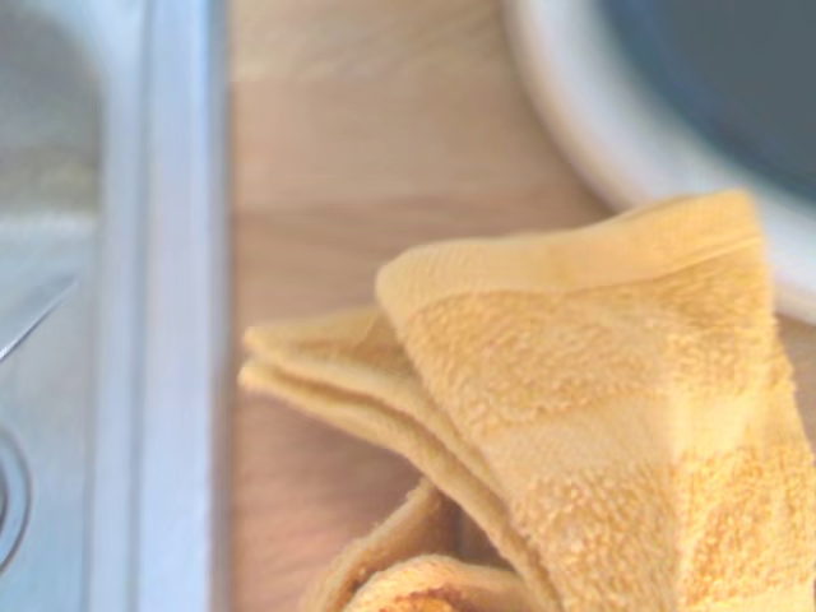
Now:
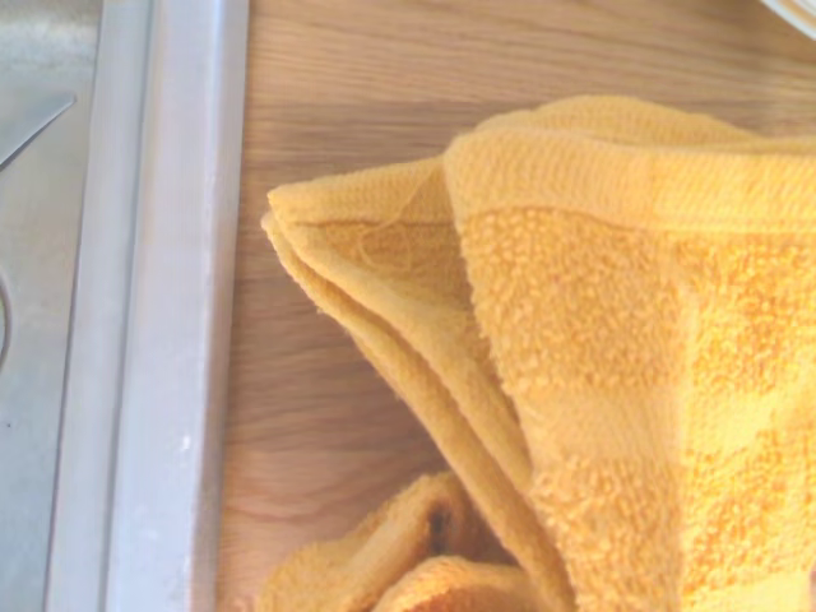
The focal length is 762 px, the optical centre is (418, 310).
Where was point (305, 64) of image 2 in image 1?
[280, 306]
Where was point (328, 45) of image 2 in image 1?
[299, 287]
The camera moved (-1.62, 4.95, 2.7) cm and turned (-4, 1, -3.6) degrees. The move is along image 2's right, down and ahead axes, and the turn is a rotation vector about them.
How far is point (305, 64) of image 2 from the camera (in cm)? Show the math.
Same point in image 1: (280, 306)
Lens distortion: small
With the camera's turn undone = (280, 306) rotated by (4, -1, 3.6) degrees = (268, 243)
Parallax in y = 243 - 64 = 179 px
Pixels from centre = 243 - 310 = -67 px
Depth = (focal length × move down - pixels from centre × move ahead) / parallax = (762 × 4.95 - (-67) × 2.7) / 179 = (3771.9 - (-180.9)) / 179 = 3952.8 / 179 = 22.1 cm
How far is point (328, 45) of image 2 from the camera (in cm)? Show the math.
Same point in image 1: (299, 287)
Lens distortion: small
With the camera's turn undone = (299, 287) rotated by (4, -1, 3.6) degrees = (288, 226)
Parallax in y = 226 - 45 = 181 px
Pixels from centre = 226 - 310 = -84 px
Depth = (focal length × move down - pixels from centre × move ahead) / parallax = (762 × 4.95 - (-84) × 2.7) / 181 = (3771.9 - (-226.8)) / 181 = 3998.7 / 181 = 22.1 cm
